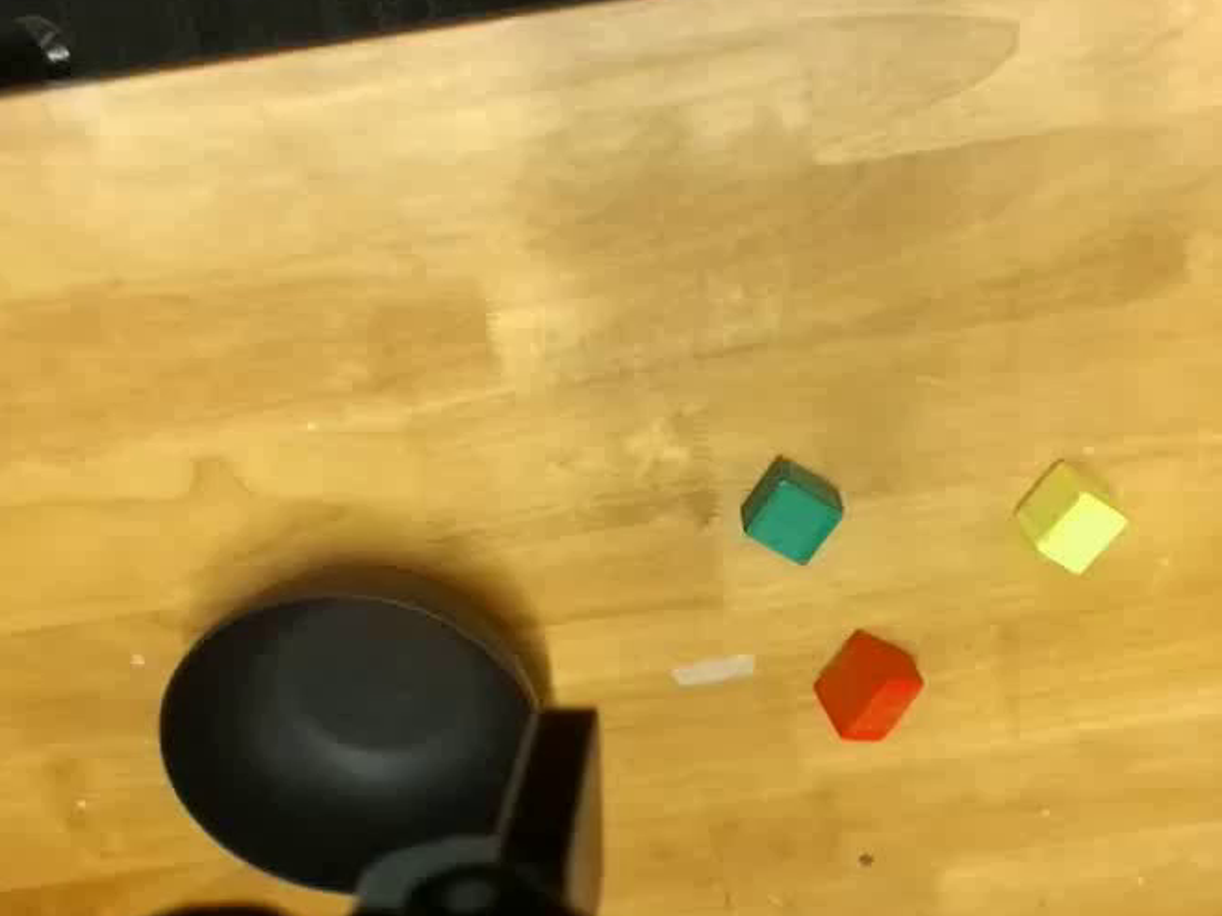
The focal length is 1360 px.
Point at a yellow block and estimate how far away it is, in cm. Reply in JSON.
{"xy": [1072, 521], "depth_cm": 61.8}
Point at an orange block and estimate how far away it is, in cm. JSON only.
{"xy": [866, 685], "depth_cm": 65.9}
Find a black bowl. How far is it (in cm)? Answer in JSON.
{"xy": [347, 703], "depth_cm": 67.0}
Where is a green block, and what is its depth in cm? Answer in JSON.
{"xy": [792, 508], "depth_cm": 60.7}
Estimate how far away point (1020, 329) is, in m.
0.587
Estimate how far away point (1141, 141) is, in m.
0.550
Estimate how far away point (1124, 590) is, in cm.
65.8
